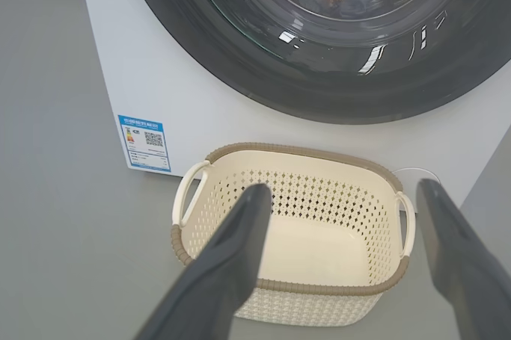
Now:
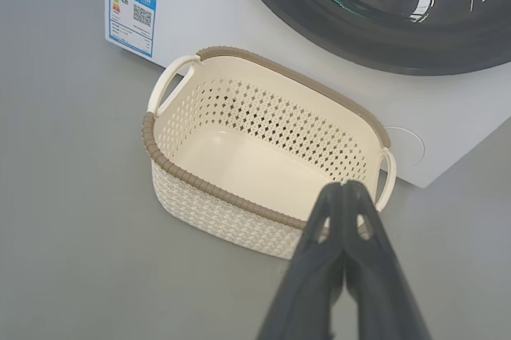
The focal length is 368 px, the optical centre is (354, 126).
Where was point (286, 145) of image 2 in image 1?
[309, 214]
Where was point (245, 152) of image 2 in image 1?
[273, 233]
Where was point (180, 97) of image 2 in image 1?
[201, 201]
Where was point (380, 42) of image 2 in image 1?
[360, 100]
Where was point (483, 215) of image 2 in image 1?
out of view
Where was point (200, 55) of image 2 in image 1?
[209, 159]
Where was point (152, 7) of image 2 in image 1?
[160, 130]
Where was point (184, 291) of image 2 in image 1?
out of view
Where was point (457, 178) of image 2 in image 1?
[487, 198]
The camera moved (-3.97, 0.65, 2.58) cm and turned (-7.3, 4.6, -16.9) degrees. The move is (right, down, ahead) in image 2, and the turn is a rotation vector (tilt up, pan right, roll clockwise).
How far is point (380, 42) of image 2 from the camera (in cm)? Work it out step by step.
In image 1: (360, 100)
Lens distortion: small
With the camera's turn undone = (360, 100) rotated by (7.3, -4.6, 16.9) degrees = (345, 51)
Shift in x = 345 - 380 = -35 px
Pixels from centre = 345 - 354 = -9 px
Depth = (focal length × move right - pixels from centre × move ahead) / shift = (368 × (-3.97) - (-9) × 2.58) / (-35) = (-1460.96 - (-23.22)) / (-35) = -1437.74 / (-35) = 41.1 cm
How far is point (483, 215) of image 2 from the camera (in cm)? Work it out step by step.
In image 1: out of view, so can't triangulate
Depth by eye ≈ 70.8 cm
